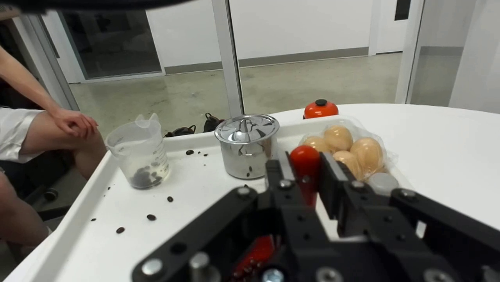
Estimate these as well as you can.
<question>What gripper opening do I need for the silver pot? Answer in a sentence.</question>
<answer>The silver pot has a width of 8.1 cm.</answer>
